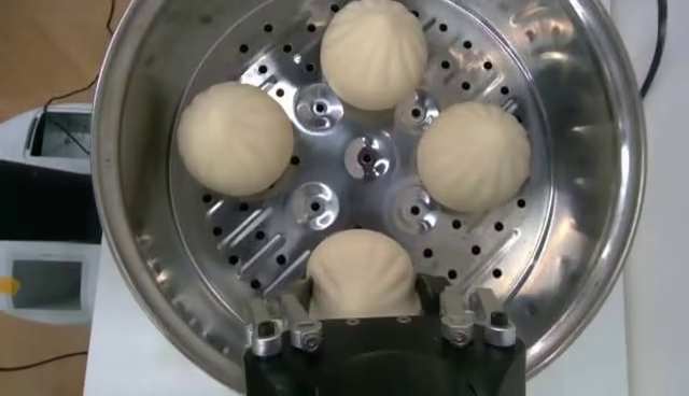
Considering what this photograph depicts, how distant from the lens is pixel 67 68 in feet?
3.79

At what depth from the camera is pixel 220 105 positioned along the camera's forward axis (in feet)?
0.72

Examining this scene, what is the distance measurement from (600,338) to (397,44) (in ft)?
1.34

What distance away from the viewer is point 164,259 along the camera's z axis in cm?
22.3

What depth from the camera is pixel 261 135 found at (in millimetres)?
225

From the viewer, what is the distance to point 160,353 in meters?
0.38

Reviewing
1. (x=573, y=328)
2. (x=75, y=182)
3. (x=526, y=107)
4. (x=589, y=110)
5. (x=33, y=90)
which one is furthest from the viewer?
(x=33, y=90)

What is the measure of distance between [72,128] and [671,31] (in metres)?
1.19

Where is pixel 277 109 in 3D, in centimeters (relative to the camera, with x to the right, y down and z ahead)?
(-4.7, -6.4, 23.7)

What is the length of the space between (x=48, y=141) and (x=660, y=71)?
1231mm

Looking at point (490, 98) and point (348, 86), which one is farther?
point (490, 98)

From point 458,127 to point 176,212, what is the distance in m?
0.20

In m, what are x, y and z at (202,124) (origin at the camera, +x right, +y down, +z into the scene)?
(-0.089, -0.049, 0.218)

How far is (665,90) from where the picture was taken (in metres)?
0.38

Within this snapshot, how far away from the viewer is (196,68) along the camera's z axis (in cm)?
25.2

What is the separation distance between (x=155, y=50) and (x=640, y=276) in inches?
20.17

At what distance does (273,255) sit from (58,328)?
3.898 ft

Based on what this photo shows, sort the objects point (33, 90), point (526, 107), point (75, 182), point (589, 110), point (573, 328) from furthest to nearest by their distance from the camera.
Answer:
point (33, 90)
point (75, 182)
point (526, 107)
point (589, 110)
point (573, 328)

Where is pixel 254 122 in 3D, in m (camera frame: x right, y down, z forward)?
(-0.059, -0.052, 0.224)

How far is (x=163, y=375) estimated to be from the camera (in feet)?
1.25

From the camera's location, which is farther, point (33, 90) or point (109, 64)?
point (33, 90)

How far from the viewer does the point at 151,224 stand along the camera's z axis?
0.23 m
